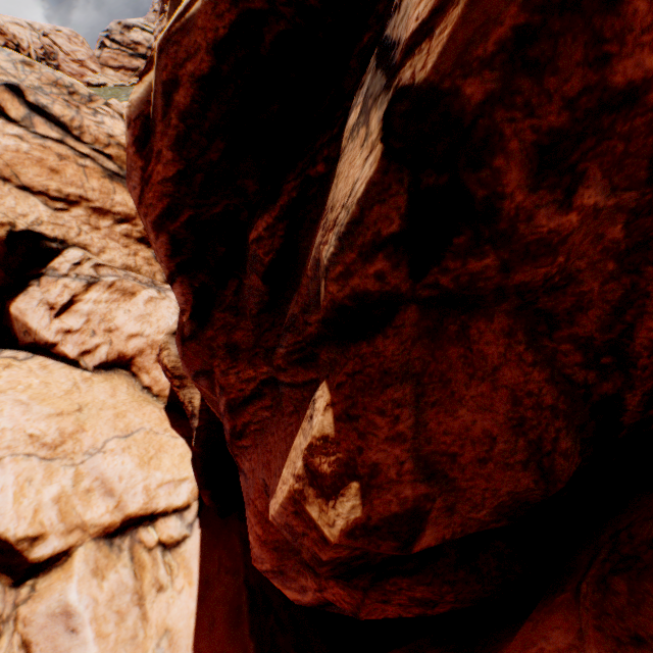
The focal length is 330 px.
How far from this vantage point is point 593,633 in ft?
8.41

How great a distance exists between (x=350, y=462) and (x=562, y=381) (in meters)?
2.18

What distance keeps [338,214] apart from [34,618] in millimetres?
11029

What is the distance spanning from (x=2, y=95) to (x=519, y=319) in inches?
972

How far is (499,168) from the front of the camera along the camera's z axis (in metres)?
2.09

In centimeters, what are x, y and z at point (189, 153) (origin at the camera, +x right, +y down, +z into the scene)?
(-187, -236, 445)

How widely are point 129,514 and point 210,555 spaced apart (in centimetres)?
258

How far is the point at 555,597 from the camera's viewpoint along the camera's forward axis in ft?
10.8

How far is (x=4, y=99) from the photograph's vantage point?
16.0 metres

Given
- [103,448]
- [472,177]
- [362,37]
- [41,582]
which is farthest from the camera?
[103,448]

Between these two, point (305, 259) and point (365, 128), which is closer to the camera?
point (365, 128)

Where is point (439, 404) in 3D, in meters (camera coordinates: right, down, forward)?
(1.00, 0.70, 2.91)

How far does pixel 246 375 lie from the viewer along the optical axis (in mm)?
5301

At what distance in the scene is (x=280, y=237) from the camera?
13.4 ft

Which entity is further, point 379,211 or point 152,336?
point 152,336

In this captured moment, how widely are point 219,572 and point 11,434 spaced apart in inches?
294

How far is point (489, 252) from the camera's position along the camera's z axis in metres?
2.46

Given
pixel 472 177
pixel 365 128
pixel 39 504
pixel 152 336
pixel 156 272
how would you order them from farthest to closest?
1. pixel 156 272
2. pixel 152 336
3. pixel 39 504
4. pixel 365 128
5. pixel 472 177

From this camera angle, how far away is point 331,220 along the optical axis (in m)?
2.98

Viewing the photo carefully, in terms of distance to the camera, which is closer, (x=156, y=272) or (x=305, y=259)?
(x=305, y=259)

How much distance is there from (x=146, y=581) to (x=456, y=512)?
9.15 meters

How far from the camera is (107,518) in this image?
28.9 feet

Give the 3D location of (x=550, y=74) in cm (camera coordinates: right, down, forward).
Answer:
(124, -139, 181)
